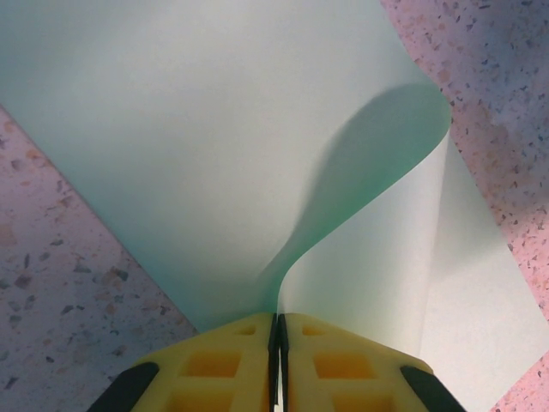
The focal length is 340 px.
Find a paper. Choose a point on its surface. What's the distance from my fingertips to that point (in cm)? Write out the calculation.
Where the fingertips would meet: pixel (278, 328), depth ≈ 9.3 cm
Paper: pixel (224, 130), depth ≈ 8.6 cm
Ahead = object depth - fingertip depth = 8.6 - 9.3 = -0.7 cm
Right of the fingertips ≈ -1.4 cm
Down from the fingertips ≈ -5.4 cm
Straight-line distance = √(ahead² + right² + down²) = √((-0.7)² + (-1.4)² + (-5.4)²) = 5.6 cm
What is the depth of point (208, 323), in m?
0.09
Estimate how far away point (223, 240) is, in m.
0.09
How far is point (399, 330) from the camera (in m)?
0.10
